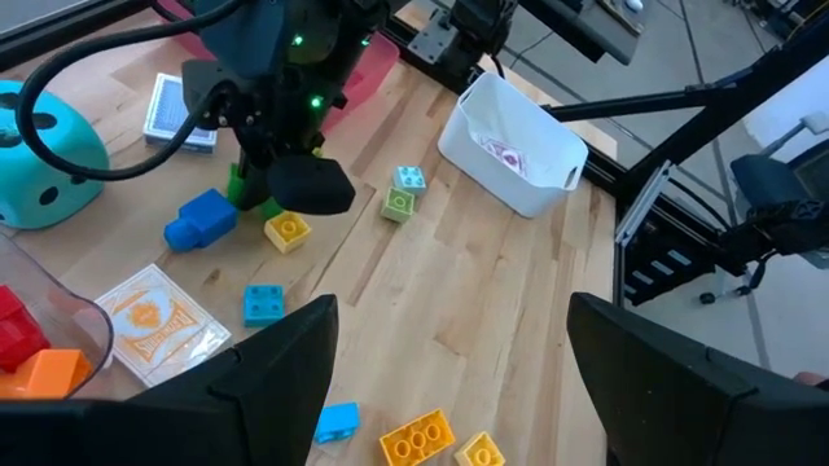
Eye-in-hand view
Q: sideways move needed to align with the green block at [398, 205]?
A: Left by 1.4 inches
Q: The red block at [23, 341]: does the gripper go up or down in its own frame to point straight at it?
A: Down
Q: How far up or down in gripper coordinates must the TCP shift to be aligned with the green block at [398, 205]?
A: Down by 3.1 inches
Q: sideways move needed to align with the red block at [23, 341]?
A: Left by 10.1 inches
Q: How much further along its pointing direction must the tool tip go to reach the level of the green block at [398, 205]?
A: 15.0 inches
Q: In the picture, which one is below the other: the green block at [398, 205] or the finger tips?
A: The finger tips
